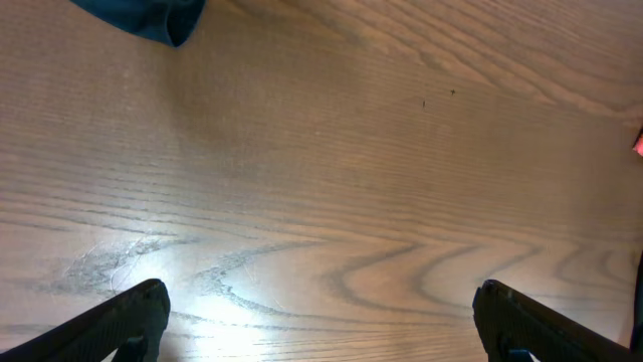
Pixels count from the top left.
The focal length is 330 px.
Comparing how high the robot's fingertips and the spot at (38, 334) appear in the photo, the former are higher.
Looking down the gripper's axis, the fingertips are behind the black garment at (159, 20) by 17.2 centimeters.
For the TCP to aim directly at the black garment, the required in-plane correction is 11.0 centimeters left and 7.4 centimeters up.
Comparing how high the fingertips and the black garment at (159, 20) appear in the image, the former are lower.
